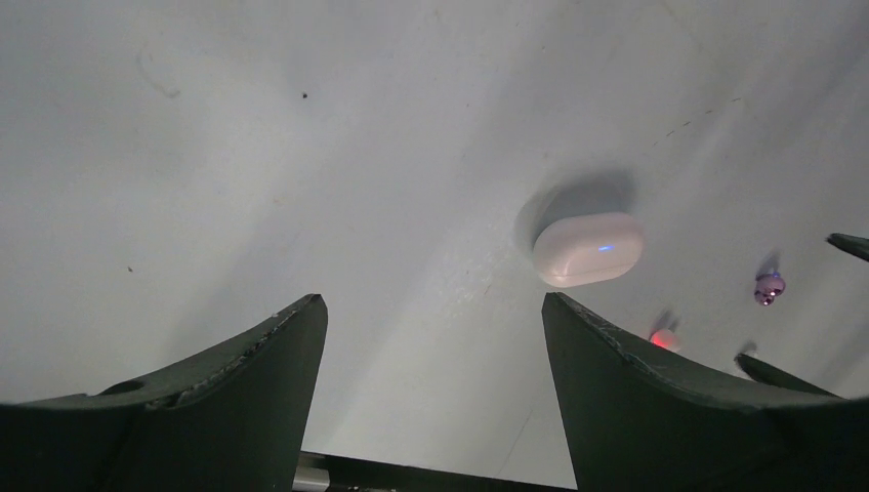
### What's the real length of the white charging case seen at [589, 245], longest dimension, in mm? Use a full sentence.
The physical length of the white charging case seen at [589, 245] comes to roughly 63 mm.

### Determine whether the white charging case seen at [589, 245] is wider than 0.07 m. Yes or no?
No.

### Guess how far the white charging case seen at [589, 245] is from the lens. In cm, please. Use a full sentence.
Seen from the camera, the white charging case seen at [589, 245] lies at a depth of 22.7 cm.

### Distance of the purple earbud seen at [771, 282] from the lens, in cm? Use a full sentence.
Seen from the camera, the purple earbud seen at [771, 282] lies at a depth of 34.1 cm.

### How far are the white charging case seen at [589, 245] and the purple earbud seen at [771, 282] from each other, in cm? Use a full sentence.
The purple earbud seen at [771, 282] lies at a distance from the white charging case seen at [589, 245] of about 21.7 cm.

